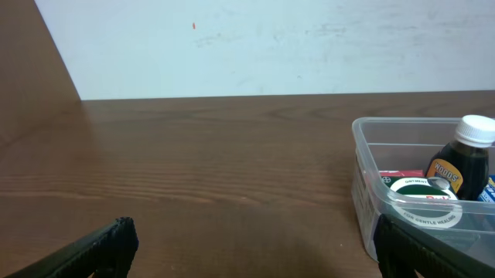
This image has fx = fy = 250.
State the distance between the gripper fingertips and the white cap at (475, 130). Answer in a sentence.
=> The gap from the gripper tips to the white cap at (475, 130) is around 254 mm.
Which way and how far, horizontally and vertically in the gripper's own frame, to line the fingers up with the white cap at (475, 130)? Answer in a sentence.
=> Aligning the claw with the white cap at (475, 130) in the tool frame takes 210 mm to the right and 22 mm down.
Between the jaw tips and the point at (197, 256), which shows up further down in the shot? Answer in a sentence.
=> The point at (197, 256) is further down in the shot.
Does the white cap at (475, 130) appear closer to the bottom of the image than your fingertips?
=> No.
